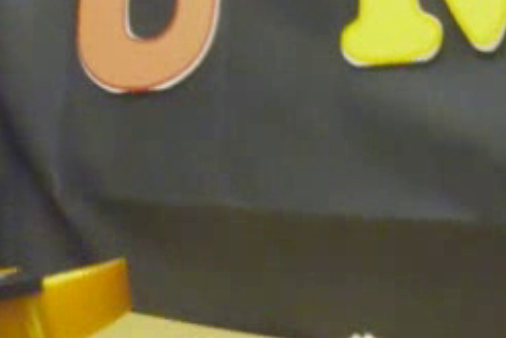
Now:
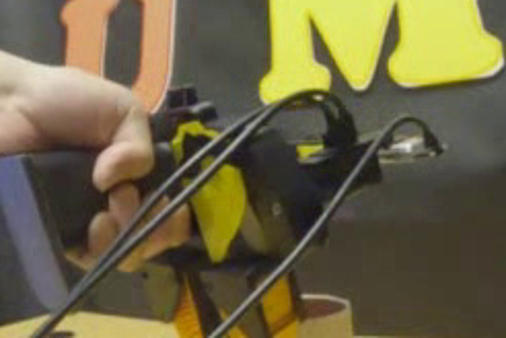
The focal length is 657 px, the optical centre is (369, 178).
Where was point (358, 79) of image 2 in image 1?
[484, 36]
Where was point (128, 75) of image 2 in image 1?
[161, 17]
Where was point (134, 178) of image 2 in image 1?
moved
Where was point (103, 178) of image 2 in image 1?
moved
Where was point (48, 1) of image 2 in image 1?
out of view
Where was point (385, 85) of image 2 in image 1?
out of view
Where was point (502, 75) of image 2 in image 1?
out of view
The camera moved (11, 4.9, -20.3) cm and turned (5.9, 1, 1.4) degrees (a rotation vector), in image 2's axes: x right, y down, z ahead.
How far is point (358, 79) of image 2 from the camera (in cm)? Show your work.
In image 1: (484, 36)
Lens distortion: too large to triangulate
Depth by eye ≈ 80.6 cm
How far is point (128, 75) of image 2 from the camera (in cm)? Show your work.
In image 1: (161, 17)
Lens distortion: too large to triangulate
Depth by eye ≈ 103.2 cm
